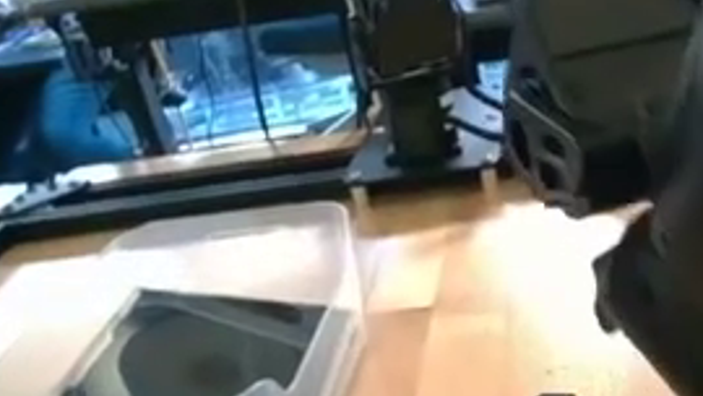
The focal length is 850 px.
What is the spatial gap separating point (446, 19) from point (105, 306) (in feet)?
1.035

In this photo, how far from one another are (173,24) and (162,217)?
36.0cm

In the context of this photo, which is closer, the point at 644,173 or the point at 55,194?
the point at 644,173

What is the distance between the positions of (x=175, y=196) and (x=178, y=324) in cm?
30.4

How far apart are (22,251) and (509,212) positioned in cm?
41.2

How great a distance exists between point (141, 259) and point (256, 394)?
0.386 metres

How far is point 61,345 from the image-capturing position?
605mm

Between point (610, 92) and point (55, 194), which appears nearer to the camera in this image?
point (610, 92)

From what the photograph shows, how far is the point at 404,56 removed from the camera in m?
0.648

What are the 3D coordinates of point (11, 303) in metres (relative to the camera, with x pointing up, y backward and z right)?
(-0.080, -0.686, -0.242)

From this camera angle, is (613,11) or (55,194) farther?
(55,194)

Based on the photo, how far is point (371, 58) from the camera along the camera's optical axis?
2.156 ft

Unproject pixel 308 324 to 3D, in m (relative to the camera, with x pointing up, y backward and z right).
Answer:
(-0.068, -0.465, -0.021)

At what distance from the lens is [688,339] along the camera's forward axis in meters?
0.222

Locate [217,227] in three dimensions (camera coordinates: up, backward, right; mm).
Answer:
(-26, -735, -104)

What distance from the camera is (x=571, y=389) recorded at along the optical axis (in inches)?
16.79

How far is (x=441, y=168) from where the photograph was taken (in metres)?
0.700

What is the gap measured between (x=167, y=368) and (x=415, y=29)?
299 millimetres

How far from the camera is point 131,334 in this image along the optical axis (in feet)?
1.617

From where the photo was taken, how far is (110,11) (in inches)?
42.53

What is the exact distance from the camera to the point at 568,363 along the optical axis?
1.465ft
